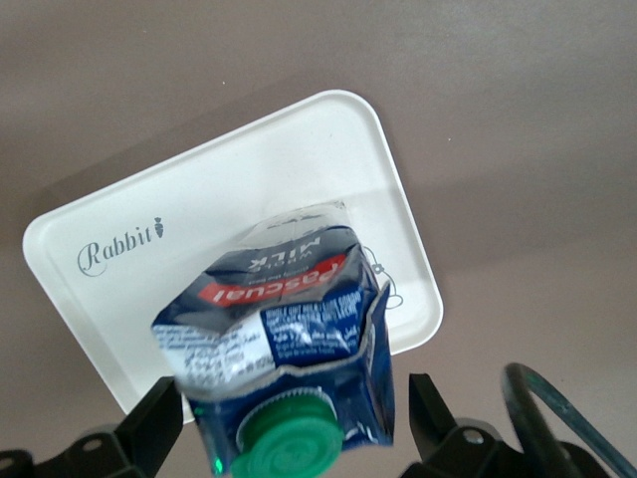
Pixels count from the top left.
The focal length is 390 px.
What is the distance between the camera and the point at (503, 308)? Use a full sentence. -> In this image, the depth of the point at (503, 308) is roughly 0.326 metres.
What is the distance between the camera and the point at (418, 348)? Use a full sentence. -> In this image, the depth of the point at (418, 348) is roughly 0.338 metres.
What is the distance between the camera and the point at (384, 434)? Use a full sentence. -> In this image, the depth of the point at (384, 434) is roughly 0.126 metres.
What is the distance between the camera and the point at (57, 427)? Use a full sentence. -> In this image, the depth of the point at (57, 427) is roughly 0.367 metres.
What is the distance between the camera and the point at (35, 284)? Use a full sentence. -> In this image, the depth of the point at (35, 284) is roughly 0.324 metres.
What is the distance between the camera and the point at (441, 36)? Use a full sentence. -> In this image, the depth of the point at (441, 36) is roughly 0.266 metres.
